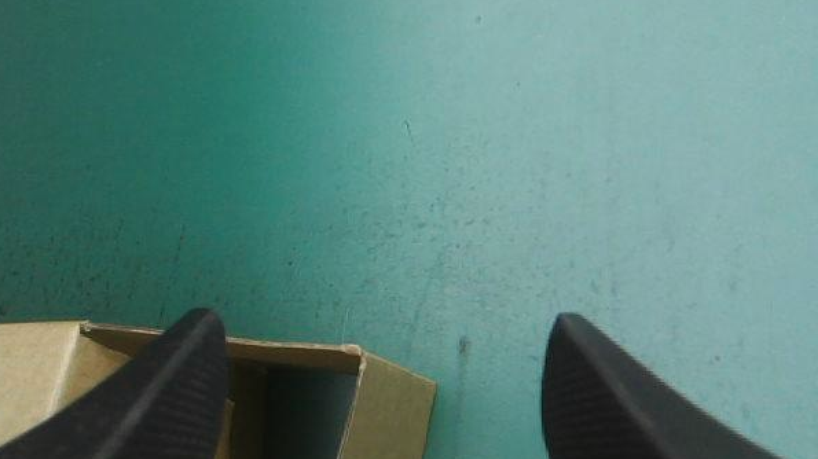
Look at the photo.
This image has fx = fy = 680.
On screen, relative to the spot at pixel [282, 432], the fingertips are higher.
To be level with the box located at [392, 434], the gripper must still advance 16 cm.
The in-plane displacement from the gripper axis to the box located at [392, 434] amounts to 1 cm right and 15 cm down.
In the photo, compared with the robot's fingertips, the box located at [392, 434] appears lower.
